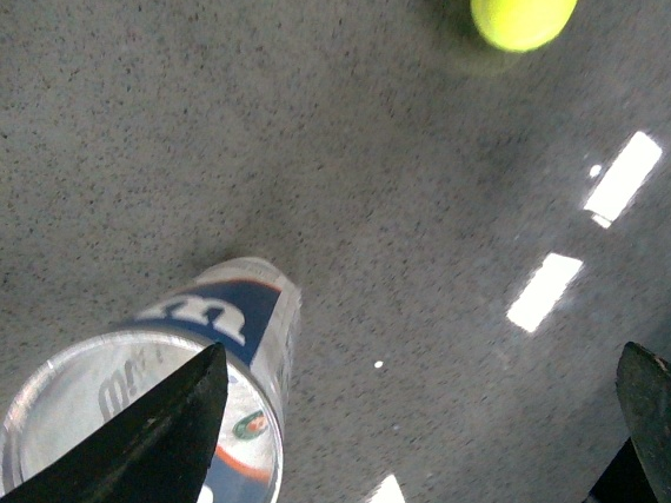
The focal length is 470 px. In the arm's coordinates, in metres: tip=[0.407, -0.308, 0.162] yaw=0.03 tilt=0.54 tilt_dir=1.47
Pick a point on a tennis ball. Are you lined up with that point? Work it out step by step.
Tennis ball: at (519, 10)
Spot straight below the gripper: (357, 296)
Gap right in the picture ≈ 0.085 m
Gap up in the picture ≈ 0.173 m
Picture right, in the arm's axes = (cos(yaw), sin(yaw)) = (cos(0.03), sin(0.03)) = (1.000, 0.030)
Picture up, in the arm's axes = (-sin(yaw), cos(yaw)) = (-0.030, 1.000)
Move = gap right × picture right + gap up × picture up = 0.085 × (1.000, 0.030) + 0.173 × (-0.030, 1.000) = (0.080, 0.176) m
New position = tip + move = (0.407, -0.308) + (0.080, 0.176) = (0.487, -0.132) m
Distance to move = √(0.080² + 0.176²) = 0.193 m
Lined up (within 0.02 m)? 0.193 ≥ 0.02, so no
